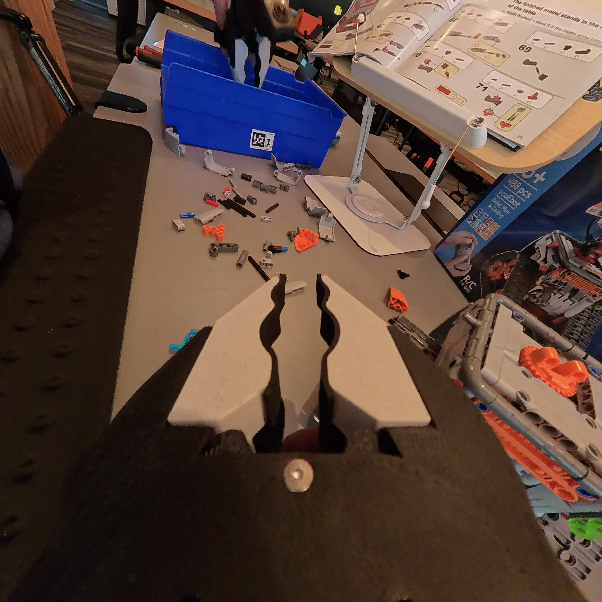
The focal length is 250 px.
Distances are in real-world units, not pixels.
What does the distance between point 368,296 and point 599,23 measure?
14.16 inches

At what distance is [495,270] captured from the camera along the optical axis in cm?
33.8

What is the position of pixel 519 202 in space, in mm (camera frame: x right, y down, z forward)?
(276, -125, 320)

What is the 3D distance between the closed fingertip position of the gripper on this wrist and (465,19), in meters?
0.412

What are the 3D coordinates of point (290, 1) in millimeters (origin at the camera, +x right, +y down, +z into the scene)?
(-191, -5457, 4596)

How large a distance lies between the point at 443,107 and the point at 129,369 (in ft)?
1.310

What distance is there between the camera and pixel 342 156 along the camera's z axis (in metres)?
0.614

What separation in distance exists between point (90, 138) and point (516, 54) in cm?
50.3

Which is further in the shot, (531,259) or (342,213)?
(342,213)

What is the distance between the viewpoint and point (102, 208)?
245 millimetres

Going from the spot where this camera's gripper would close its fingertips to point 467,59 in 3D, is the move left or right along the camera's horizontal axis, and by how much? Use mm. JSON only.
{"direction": "right", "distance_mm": 192}

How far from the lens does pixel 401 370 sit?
77 millimetres

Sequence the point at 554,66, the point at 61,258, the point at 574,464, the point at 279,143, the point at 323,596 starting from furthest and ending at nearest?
the point at 279,143
the point at 554,66
the point at 61,258
the point at 574,464
the point at 323,596

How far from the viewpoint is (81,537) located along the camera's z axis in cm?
4.4

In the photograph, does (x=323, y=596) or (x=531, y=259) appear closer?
(x=323, y=596)

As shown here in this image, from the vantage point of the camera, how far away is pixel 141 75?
553mm

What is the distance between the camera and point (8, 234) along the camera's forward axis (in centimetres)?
19.0

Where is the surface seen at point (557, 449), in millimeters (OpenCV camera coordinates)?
(107, 62, 105)

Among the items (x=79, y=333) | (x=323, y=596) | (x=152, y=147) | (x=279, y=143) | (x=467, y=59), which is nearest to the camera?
(x=323, y=596)

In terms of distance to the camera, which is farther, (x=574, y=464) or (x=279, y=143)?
(x=279, y=143)

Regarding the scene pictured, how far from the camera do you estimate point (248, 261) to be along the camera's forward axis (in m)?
0.288

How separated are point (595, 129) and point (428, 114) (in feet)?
0.537

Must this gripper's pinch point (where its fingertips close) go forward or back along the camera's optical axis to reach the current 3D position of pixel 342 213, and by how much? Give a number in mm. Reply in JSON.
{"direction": "forward", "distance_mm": 269}

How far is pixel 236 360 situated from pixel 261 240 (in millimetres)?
260

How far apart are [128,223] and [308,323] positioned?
8.04 inches

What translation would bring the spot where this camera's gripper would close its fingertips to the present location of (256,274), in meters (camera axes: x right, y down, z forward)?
(-0.049, -0.015, 0.126)

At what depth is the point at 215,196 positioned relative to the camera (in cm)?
33.7
